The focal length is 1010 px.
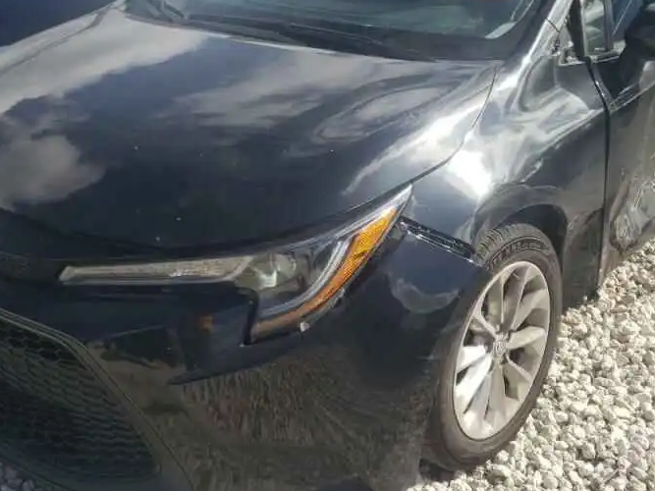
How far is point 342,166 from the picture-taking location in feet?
7.92

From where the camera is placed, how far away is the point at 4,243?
7.71 ft

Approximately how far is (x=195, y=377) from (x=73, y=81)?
3.62ft

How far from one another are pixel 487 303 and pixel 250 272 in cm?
75

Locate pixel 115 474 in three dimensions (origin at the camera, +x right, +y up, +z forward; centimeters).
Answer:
(-50, -54, 240)

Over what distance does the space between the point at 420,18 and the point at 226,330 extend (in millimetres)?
1332

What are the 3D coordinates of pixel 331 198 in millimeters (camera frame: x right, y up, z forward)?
(9, 109, 2345)

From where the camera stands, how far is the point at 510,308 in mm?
2805

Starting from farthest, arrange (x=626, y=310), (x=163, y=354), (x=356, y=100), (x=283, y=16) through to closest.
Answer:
(x=626, y=310) → (x=283, y=16) → (x=356, y=100) → (x=163, y=354)

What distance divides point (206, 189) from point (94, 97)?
607 mm

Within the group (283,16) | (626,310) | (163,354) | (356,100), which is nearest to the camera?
(163,354)

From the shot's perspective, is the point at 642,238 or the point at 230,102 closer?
the point at 230,102

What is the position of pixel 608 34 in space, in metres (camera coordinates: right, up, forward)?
(0.89, 0.67, 3.16)

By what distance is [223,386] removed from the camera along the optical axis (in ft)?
7.38

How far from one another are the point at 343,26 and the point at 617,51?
2.87 feet

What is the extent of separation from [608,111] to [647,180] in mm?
491

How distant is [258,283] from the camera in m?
2.26

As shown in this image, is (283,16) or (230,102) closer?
(230,102)

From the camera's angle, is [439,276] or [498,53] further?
[498,53]

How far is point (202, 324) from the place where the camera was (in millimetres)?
2230

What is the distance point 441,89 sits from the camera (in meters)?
2.71

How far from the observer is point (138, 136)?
2553 mm

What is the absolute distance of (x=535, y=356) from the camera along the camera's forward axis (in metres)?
2.98
